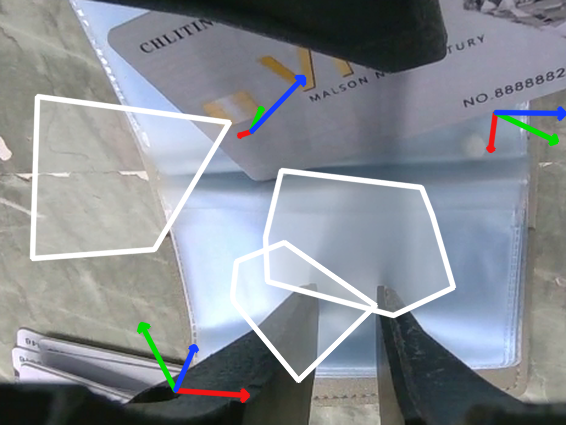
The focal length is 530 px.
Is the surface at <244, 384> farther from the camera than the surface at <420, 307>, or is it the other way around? That's the surface at <420, 307>.
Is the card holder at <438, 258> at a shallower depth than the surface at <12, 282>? Yes.
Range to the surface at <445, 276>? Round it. Roughly 0.14 m from the viewpoint.
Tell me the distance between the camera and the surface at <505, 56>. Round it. Somewhere near 0.10 m.
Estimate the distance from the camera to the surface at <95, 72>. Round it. That's 0.15 m.
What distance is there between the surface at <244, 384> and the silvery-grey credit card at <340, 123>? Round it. About 0.07 m.
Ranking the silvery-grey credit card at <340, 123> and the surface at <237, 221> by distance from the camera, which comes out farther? The surface at <237, 221> is more distant.
